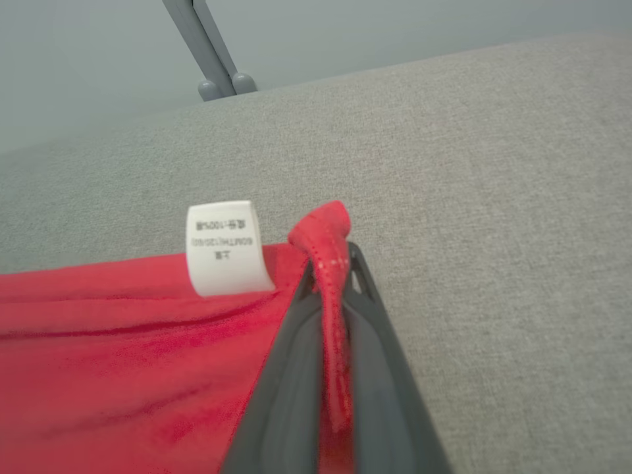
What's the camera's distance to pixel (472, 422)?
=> ~12.2 cm
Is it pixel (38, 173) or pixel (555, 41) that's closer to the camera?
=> pixel (555, 41)
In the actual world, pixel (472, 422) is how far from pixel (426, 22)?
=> ~58.1 cm
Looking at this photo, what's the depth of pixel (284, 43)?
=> ~55.0 cm
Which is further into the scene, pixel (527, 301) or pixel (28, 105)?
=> pixel (28, 105)
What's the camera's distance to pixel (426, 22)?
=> ~50.2 cm
